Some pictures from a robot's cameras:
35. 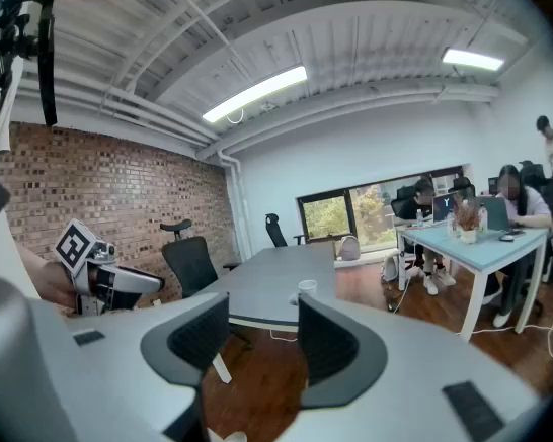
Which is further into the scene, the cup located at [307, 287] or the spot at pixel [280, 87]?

the spot at pixel [280, 87]

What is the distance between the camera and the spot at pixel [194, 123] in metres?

approx. 1.77 m

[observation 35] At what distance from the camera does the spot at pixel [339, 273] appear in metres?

approx. 2.29 m

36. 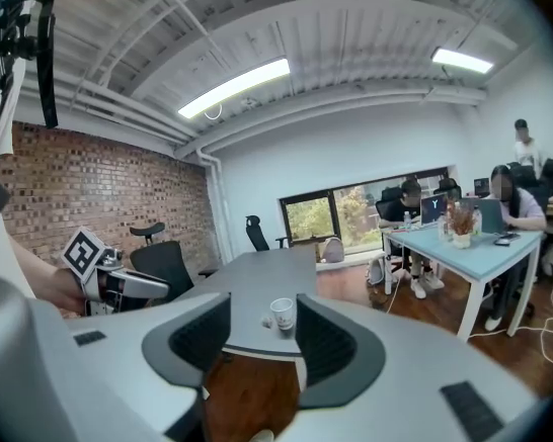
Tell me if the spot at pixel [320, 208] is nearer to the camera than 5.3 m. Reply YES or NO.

YES

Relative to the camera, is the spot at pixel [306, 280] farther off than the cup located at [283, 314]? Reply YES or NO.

YES

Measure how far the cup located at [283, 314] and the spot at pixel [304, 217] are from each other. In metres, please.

approx. 2.34 m

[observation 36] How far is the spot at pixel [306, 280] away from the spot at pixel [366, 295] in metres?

approx. 1.24 m

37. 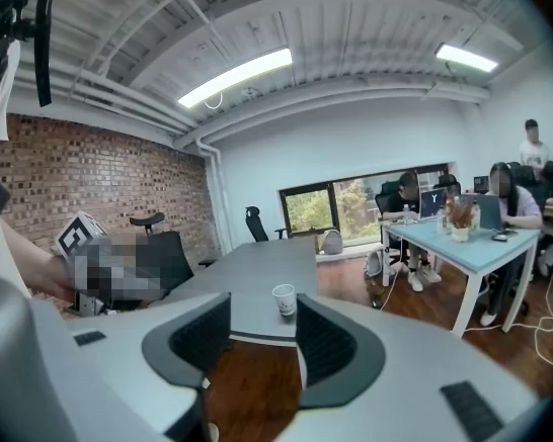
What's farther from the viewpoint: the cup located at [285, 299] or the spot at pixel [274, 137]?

the spot at pixel [274, 137]

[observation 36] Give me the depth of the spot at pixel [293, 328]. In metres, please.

approx. 0.45 m

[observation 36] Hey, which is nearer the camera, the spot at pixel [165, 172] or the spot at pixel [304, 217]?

the spot at pixel [165, 172]

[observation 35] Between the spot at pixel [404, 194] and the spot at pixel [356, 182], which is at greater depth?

the spot at pixel [356, 182]

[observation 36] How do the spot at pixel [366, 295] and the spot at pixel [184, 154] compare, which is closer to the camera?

the spot at pixel [366, 295]

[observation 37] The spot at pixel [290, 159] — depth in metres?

approx. 2.45 m

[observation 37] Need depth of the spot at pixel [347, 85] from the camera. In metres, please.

approx. 1.44 m

